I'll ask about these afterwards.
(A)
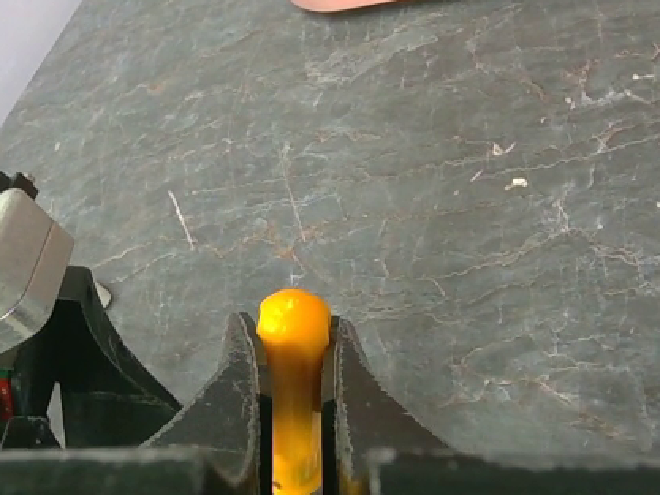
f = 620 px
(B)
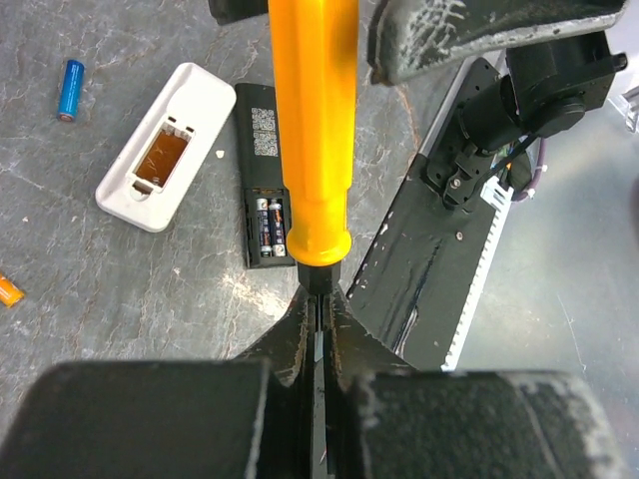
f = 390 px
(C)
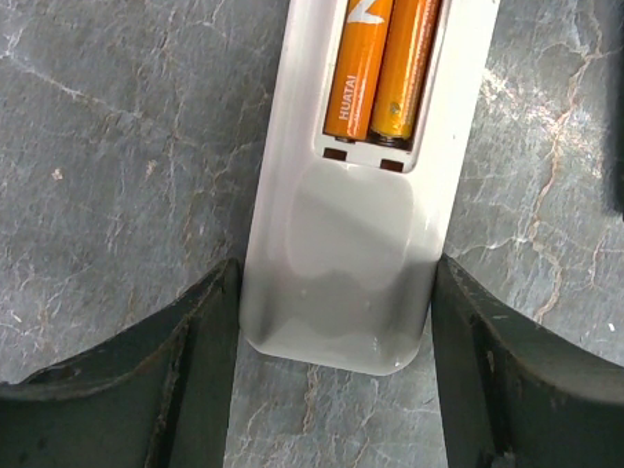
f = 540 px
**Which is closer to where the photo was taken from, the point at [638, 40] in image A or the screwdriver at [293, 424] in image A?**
the screwdriver at [293, 424] in image A

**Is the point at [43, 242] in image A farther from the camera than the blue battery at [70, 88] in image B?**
no

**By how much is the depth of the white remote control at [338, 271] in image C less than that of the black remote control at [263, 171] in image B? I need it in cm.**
17.3 cm

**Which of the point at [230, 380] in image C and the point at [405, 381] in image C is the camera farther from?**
the point at [405, 381] in image C

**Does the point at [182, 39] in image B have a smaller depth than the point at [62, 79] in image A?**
yes

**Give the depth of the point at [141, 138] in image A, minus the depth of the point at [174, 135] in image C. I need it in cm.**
36.1 cm

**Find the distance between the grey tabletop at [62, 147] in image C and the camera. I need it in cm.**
15.0 cm

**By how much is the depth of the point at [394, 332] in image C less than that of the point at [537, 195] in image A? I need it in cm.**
16.2 cm

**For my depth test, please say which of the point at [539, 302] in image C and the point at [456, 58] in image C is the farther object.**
the point at [539, 302] in image C

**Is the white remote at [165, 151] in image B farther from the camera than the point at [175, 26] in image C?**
yes

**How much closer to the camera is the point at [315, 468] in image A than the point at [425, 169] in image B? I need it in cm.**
24.9 cm

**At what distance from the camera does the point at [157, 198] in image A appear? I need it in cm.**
45.3 cm

